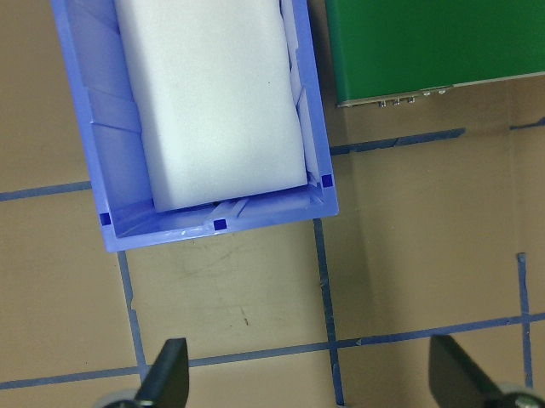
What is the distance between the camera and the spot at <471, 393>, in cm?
11.0 centimetres
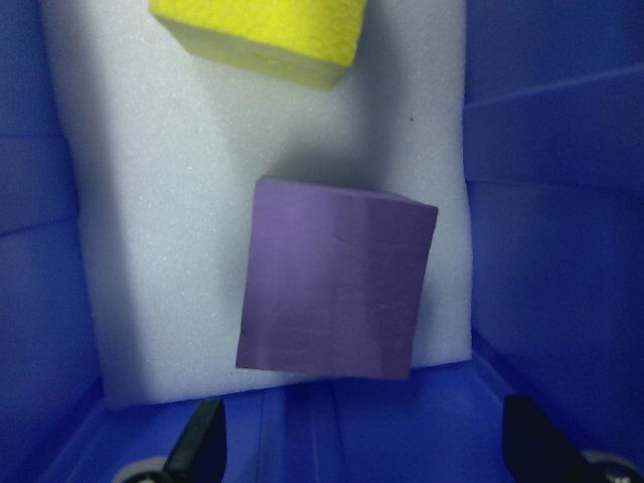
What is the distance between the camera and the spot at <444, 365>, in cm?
22.8 centimetres
